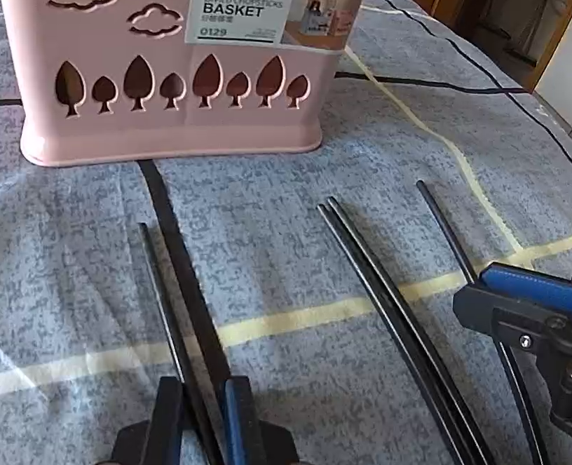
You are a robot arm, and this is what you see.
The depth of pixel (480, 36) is 289.2 centimetres.
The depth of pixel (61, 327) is 11.8 centimetres.
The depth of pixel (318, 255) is 16.6 centimetres.
